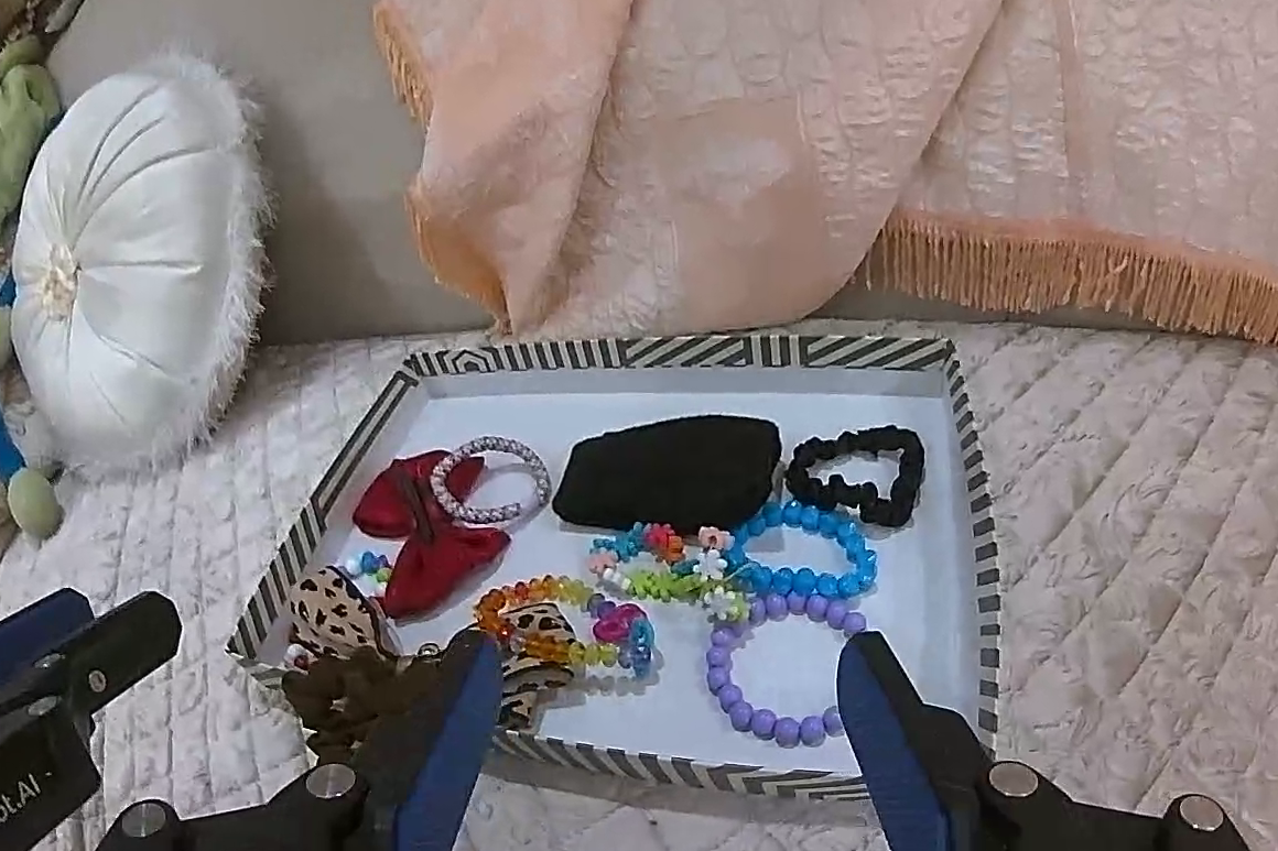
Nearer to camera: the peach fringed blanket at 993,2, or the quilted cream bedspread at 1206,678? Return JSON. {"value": "quilted cream bedspread"}
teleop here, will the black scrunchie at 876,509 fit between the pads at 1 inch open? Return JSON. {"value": false}
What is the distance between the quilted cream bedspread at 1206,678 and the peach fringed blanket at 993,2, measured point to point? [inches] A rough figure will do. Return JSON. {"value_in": 13}
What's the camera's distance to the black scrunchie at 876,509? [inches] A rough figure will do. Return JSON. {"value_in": 12}
